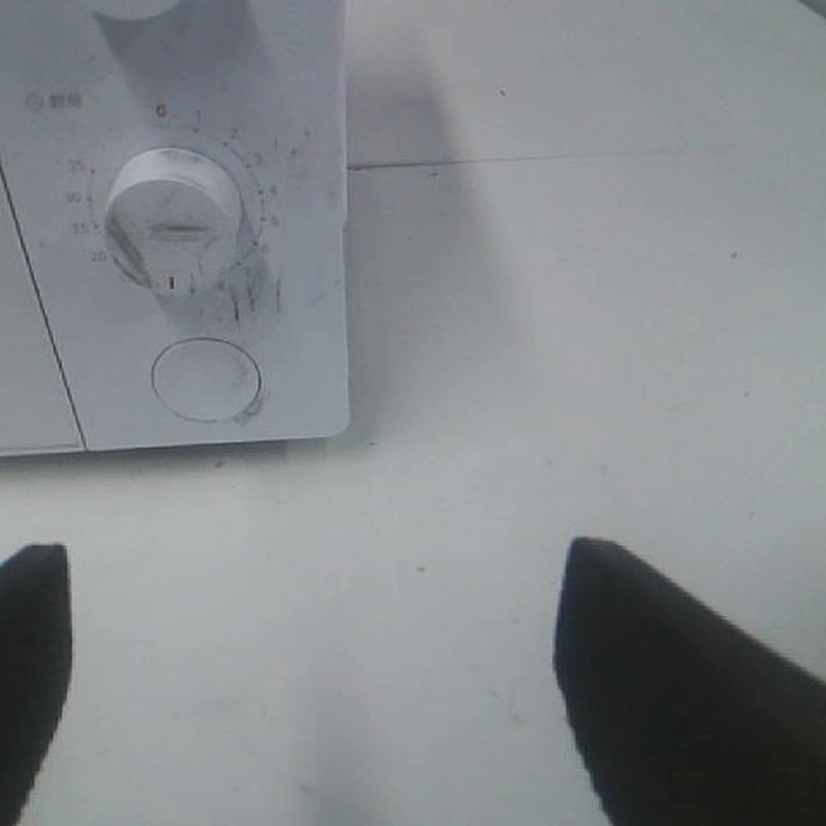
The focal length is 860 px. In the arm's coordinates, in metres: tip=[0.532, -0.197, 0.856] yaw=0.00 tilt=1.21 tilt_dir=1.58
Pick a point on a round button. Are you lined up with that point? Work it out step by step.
Round button: pixel (205, 377)
Going straight down, the gripper lands: below the image
Offset right in the image ≈ -0.035 m
Offset up in the image ≈ 0.143 m
Image right, in the arm's axes = (cos(yaw), sin(yaw)) = (cos(0.00), sin(0.00)) = (1.000, 0.000)
Image up, in the arm's axes = (-sin(yaw), cos(yaw)) = (0.000, 1.000)
Move = offset right · image right + offset up · image up = -0.035 · (1.000, 0.000) + 0.143 · (0.000, 1.000) = (-0.035, 0.143) m
Target = tip + move = (0.532, -0.197) + (-0.035, 0.143) = (0.497, -0.054) m
Length of the move = √((-0.035)² + 0.143²) = 0.147 m
Lined up (within 0.02 m)? 0.147 ≥ 0.02, so no
